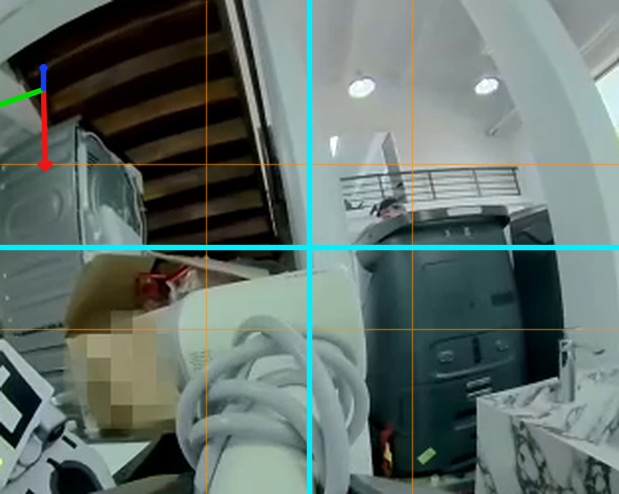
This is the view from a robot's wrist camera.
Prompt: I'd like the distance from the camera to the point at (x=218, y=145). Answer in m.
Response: 1.97 meters

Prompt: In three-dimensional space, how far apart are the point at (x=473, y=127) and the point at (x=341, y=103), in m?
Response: 2.35 meters

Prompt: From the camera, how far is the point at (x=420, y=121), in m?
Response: 5.23 meters

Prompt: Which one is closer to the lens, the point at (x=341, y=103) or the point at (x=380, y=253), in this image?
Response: The point at (x=380, y=253)

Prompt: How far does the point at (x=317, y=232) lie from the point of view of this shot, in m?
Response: 0.90 meters

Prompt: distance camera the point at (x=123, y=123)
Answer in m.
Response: 1.70 meters

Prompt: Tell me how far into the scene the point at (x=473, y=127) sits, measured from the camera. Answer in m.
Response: 5.19 meters

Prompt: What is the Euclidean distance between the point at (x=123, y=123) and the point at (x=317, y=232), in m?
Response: 1.61 meters

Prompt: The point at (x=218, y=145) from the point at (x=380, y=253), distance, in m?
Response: 1.42 meters

